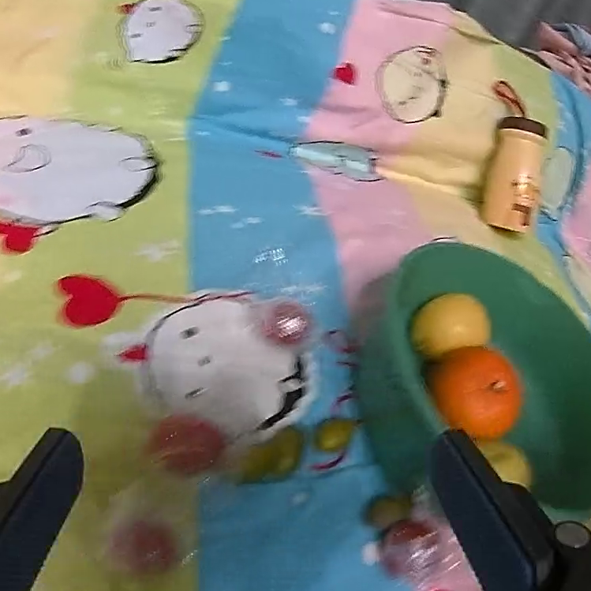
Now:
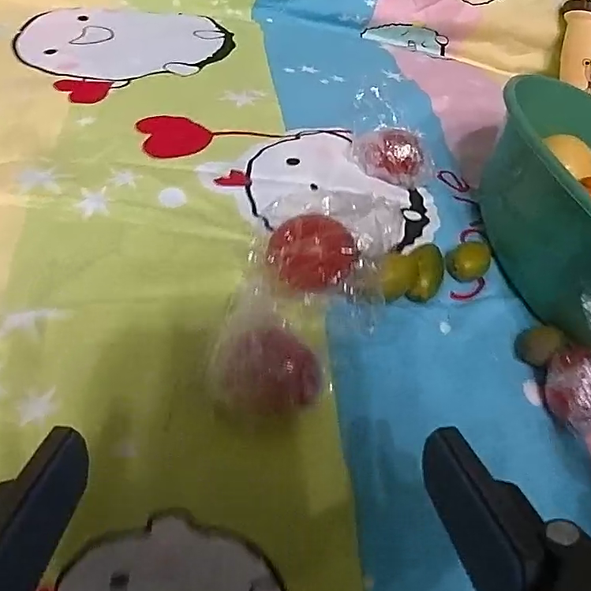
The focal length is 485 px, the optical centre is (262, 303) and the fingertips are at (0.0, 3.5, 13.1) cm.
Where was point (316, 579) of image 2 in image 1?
out of view
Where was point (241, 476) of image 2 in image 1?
out of view
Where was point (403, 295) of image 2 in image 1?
[265, 474]
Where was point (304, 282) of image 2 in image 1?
[176, 472]
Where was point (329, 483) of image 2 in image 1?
out of view
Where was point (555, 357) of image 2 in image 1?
[392, 527]
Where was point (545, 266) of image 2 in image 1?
[398, 443]
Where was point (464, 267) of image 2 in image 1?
[326, 443]
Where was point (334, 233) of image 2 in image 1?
[203, 434]
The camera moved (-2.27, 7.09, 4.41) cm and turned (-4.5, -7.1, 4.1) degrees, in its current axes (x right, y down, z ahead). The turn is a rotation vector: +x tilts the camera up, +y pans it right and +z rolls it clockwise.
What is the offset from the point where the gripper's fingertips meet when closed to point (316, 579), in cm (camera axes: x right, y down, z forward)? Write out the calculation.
In image 1: out of view, so can't triangulate
Estimated depth: about 12.7 cm
Right of the camera: about 1.6 cm
Down from the camera: about 8.2 cm
From the fingertips = (right, down, depth) - fingertips = (1.6, 8.2, 12.7) - (0.0, 3.5, 13.1) = (1.6, 4.7, -0.4) cm
Between the fingers? no
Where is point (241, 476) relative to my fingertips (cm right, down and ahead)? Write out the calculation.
In image 1: out of view, so can't triangulate
Estimated depth: about 14.4 cm
Right of the camera: about -0.6 cm
Down from the camera: about 5.4 cm
From the fingertips = (right, down, depth) - fingertips = (-0.6, 5.4, 14.4) - (0.0, 3.5, 13.1) = (-0.6, 1.9, 1.3) cm
Between the fingers? no
